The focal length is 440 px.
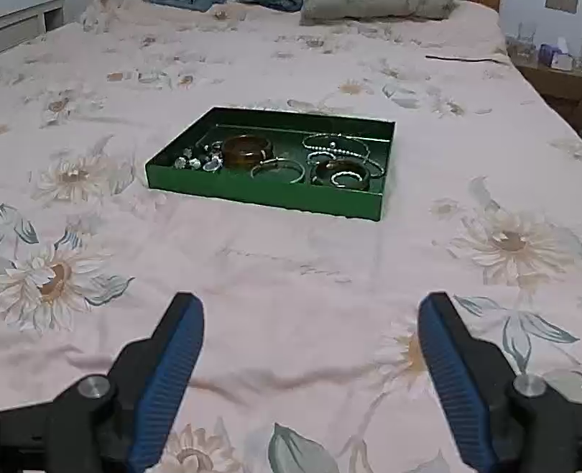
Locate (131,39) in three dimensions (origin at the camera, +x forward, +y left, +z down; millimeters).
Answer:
(1321, 553, -652)

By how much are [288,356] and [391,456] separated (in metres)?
0.116

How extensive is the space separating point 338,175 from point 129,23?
1.383 meters

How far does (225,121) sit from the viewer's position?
708 mm

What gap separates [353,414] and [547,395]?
250 millimetres

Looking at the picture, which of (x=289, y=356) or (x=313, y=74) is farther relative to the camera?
(x=313, y=74)

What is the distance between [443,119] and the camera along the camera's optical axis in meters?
0.735

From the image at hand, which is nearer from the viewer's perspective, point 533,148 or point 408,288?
point 408,288

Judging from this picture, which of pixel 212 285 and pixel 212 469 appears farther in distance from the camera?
pixel 212 285

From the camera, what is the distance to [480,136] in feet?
2.205

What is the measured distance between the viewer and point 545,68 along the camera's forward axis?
1425 mm

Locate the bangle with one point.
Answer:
[248,153]

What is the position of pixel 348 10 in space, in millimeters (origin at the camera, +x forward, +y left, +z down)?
(1330, -188, -751)

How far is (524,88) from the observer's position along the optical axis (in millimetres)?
921

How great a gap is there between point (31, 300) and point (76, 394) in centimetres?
36.9

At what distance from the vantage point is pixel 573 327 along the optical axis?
1.095 ft

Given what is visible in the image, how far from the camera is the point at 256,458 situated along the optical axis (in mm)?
277

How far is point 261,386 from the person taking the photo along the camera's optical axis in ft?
1.064
